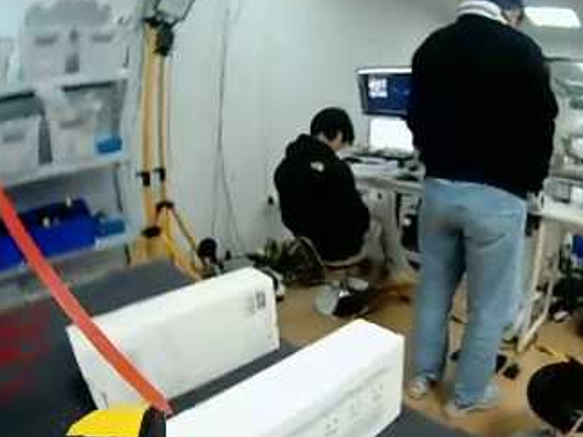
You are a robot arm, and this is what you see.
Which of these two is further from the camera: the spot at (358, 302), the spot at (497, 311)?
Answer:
the spot at (358, 302)
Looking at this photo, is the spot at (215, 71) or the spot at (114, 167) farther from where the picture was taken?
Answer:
the spot at (215, 71)
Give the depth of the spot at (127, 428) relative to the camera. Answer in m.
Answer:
0.08m
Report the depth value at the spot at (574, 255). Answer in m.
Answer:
2.62m
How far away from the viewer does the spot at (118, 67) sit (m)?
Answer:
1.74m
